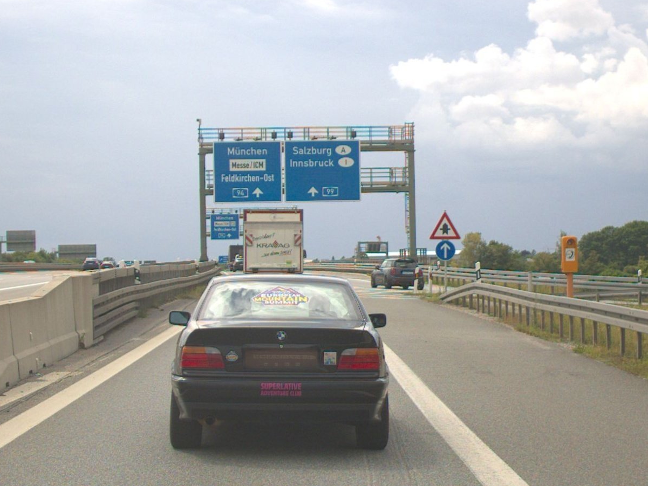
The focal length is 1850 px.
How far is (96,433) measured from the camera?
50.9 ft

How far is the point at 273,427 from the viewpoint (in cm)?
1275

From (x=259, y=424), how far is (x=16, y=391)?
7609 millimetres

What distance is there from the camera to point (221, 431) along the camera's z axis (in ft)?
42.5

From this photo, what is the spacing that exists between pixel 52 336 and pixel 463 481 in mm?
12211

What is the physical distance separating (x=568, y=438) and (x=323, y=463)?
2.97 metres

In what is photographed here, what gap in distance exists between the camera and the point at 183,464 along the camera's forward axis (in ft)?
43.4

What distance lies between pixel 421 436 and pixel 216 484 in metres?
3.60

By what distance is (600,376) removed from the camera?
75.0 feet

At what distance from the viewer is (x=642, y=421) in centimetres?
1716

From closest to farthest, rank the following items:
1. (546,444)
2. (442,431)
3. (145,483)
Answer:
(145,483)
(546,444)
(442,431)

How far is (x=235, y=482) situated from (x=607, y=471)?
2.71 m

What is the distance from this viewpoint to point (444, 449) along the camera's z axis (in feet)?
46.7

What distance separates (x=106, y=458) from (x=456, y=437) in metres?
3.19

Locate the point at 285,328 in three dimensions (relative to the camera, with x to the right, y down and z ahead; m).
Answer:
(-0.27, 0.59, 12.88)

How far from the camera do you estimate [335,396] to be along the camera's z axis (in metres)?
12.6

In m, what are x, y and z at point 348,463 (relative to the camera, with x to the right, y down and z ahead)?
(0.18, 1.58, 13.38)

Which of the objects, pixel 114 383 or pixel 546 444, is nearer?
pixel 546 444

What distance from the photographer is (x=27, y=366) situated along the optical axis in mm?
21062

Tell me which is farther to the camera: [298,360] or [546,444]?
[546,444]

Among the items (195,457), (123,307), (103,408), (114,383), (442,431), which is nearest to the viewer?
(195,457)

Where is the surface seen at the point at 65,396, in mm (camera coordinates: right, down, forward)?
(-2698, 1592, 19271)

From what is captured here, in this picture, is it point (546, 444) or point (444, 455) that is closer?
point (444, 455)
